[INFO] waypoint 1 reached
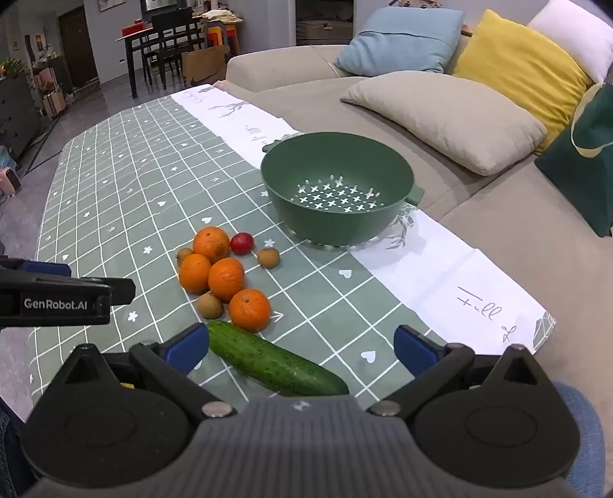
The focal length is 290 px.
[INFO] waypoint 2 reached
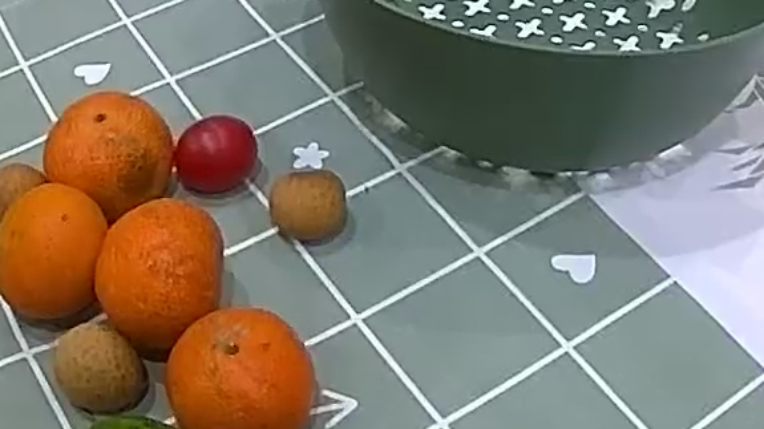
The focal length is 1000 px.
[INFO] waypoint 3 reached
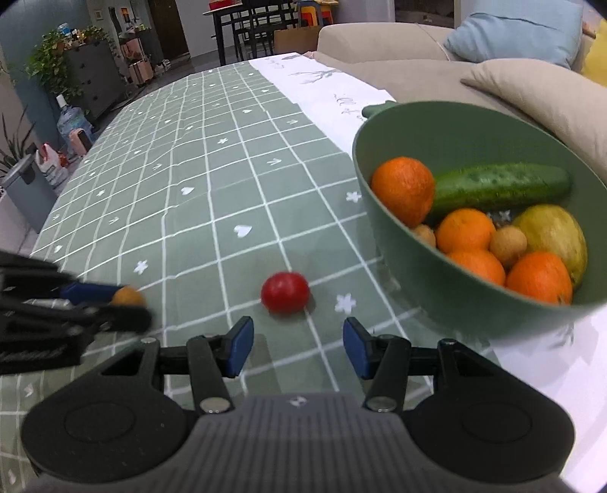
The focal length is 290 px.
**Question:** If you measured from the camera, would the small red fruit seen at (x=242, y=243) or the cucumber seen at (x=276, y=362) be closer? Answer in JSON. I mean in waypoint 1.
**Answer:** {"result": "cucumber"}

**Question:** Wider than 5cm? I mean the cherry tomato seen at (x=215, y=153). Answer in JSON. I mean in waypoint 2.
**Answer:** {"result": false}

